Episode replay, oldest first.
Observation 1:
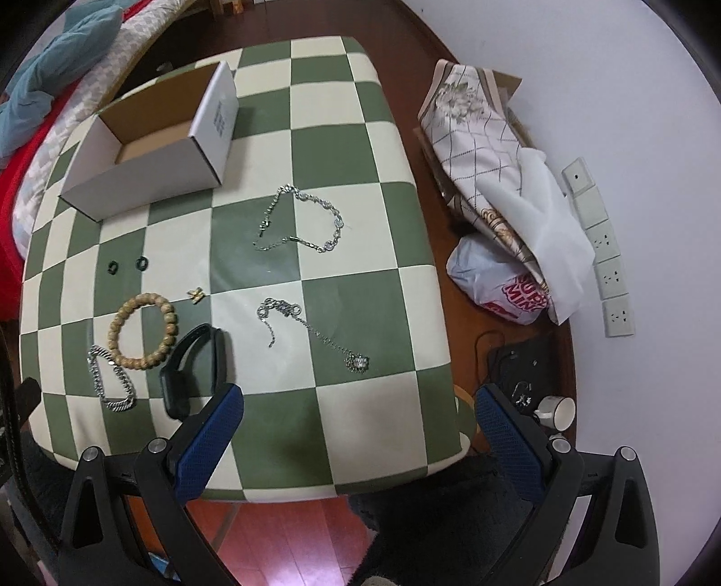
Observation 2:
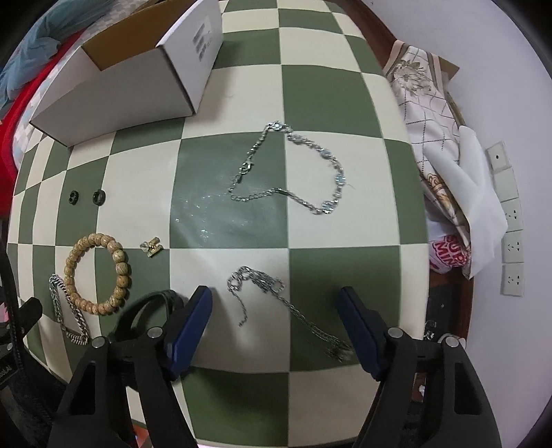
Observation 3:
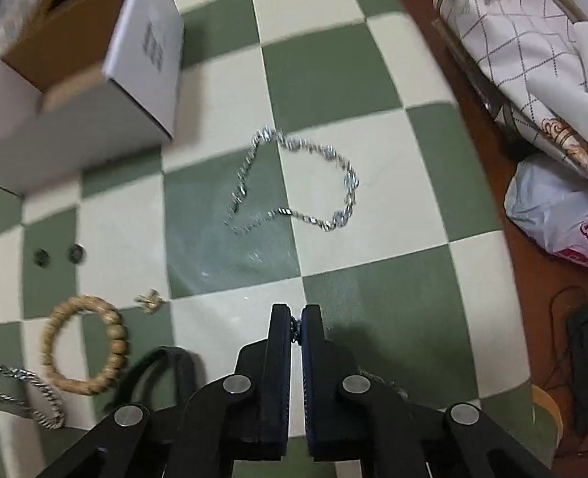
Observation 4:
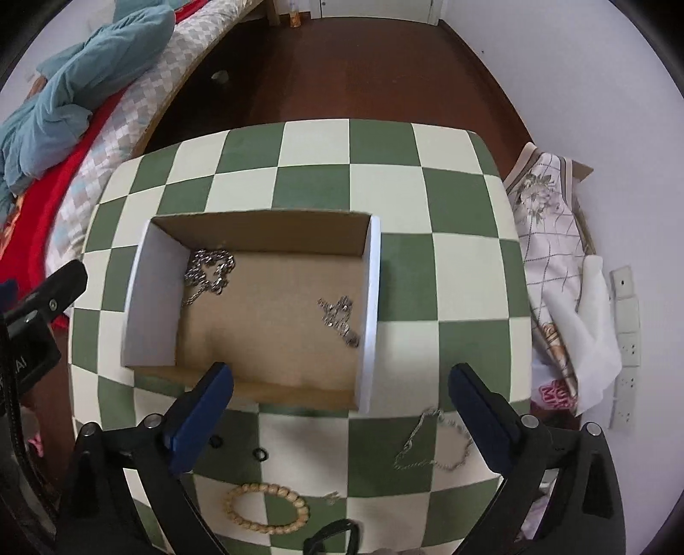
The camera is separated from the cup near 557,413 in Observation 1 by 54.3 cm.
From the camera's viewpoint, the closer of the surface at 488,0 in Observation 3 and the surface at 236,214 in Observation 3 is the surface at 236,214 in Observation 3.
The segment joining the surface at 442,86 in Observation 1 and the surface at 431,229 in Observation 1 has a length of 38.8 cm.
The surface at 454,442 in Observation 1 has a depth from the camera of 20.0 cm.
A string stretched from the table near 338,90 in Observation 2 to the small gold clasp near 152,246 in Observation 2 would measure 18.7 cm.
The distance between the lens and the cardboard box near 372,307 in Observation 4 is 14.6 cm.
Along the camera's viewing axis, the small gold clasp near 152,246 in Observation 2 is 12.5 cm out.
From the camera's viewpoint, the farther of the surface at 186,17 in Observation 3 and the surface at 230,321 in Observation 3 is the surface at 186,17 in Observation 3.
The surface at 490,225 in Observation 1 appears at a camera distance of 50.3 cm.
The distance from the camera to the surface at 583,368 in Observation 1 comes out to 56.7 cm.
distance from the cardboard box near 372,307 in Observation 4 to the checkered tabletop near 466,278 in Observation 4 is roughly 12.5 cm
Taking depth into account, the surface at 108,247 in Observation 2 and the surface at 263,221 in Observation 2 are 11.6 cm apart.
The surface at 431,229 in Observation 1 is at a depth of 71.3 cm.
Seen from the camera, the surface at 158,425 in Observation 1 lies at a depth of 17.7 cm.
